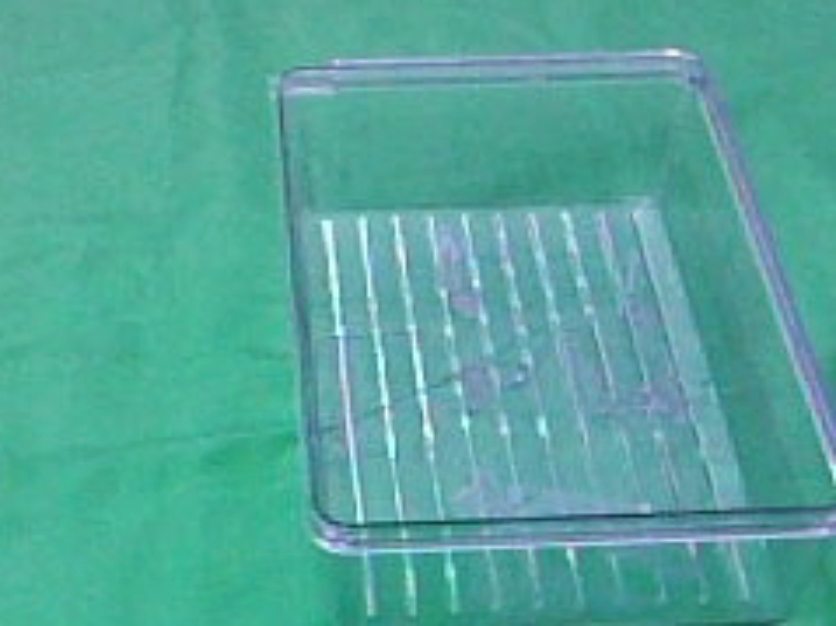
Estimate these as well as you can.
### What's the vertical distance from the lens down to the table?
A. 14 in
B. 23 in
A.

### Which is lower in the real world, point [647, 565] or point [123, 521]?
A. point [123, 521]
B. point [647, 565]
A.

